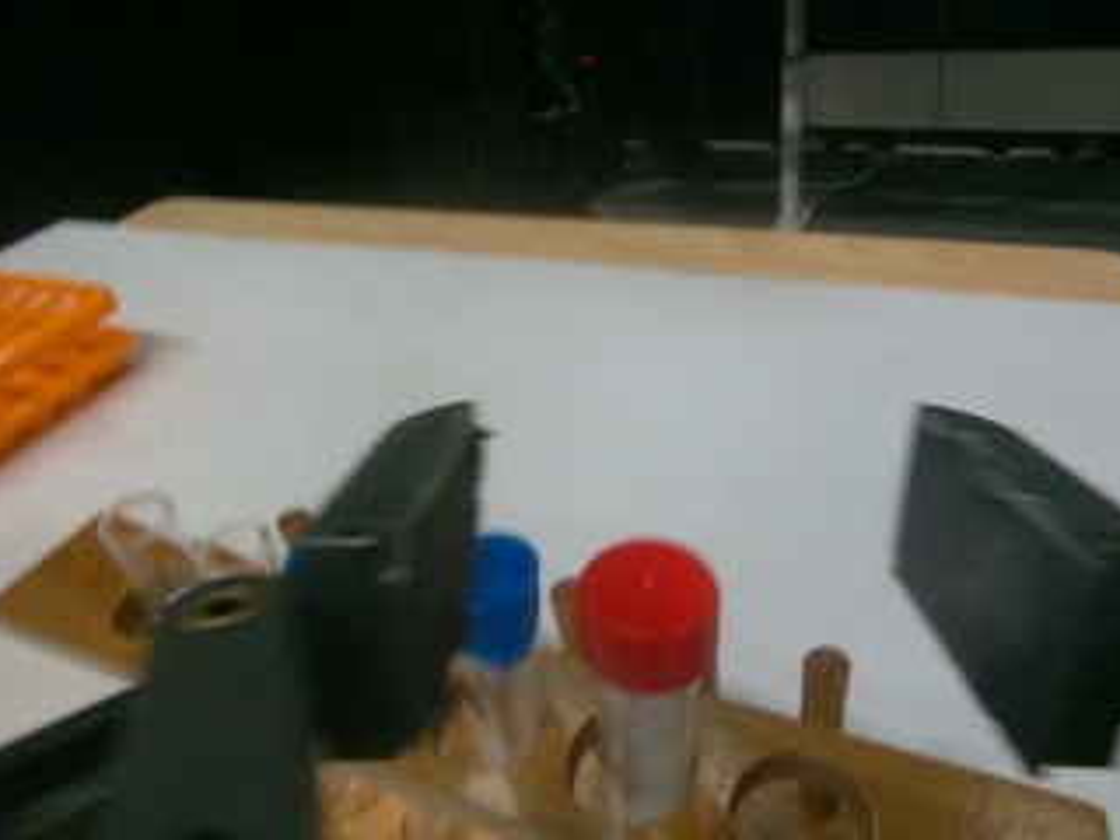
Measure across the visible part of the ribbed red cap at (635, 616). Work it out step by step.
Actual size ~ 1.9 cm
Edge pixels: (579, 616), (715, 616)
Size in pixels = 715 - 579 = 136 px
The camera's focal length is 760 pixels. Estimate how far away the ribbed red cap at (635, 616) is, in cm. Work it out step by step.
Distance = focal length * actual size / size in pixels = 760 * 1.9 / 136 = 10.6 cm
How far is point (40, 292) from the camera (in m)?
0.421
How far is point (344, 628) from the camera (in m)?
0.067
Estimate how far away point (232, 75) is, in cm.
162.1
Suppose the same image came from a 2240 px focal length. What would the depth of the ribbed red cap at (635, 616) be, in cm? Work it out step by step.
Distance = focal length * actual size / size in pixels = 2240 * 1.9 / 136 = 31.3 cm
